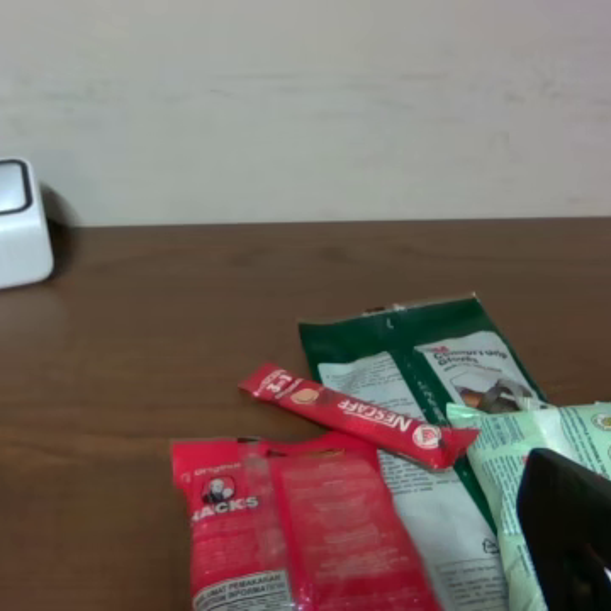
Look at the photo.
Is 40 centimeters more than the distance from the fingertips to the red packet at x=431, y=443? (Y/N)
Y
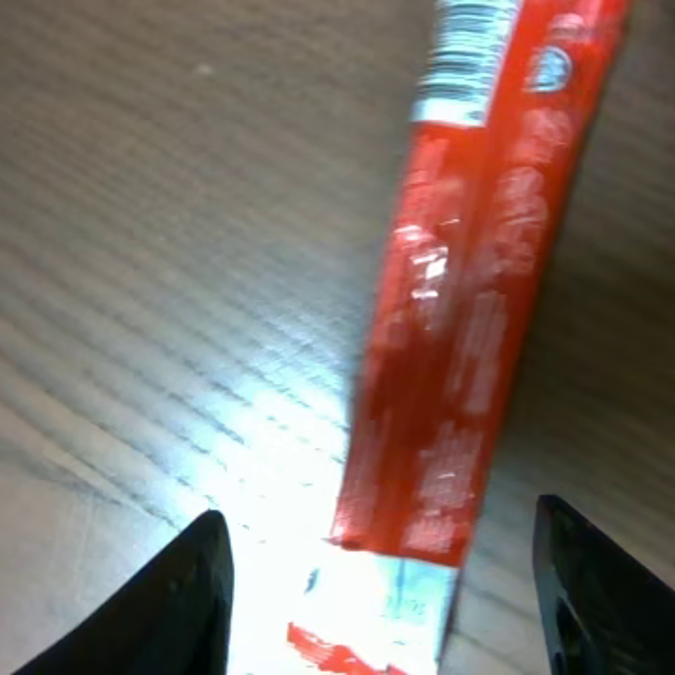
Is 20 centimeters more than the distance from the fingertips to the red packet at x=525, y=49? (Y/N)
Y
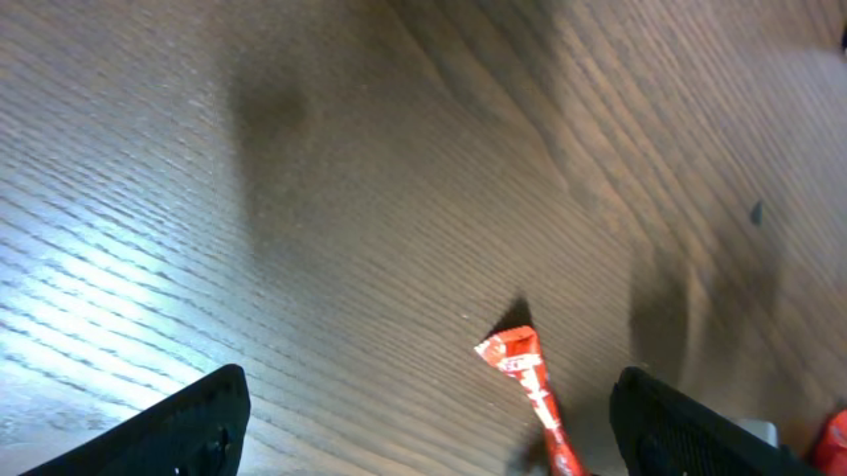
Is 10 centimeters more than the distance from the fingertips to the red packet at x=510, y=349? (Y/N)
N
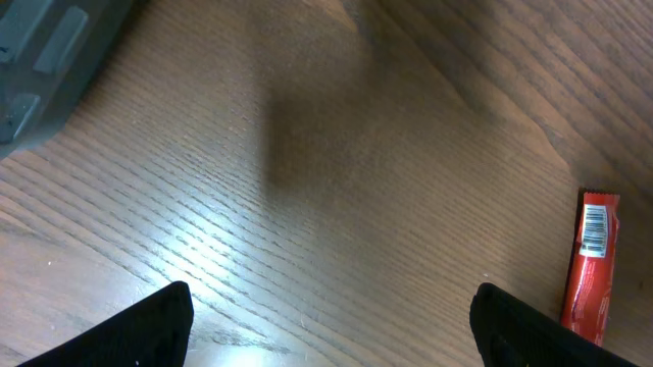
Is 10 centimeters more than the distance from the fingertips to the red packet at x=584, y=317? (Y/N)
N
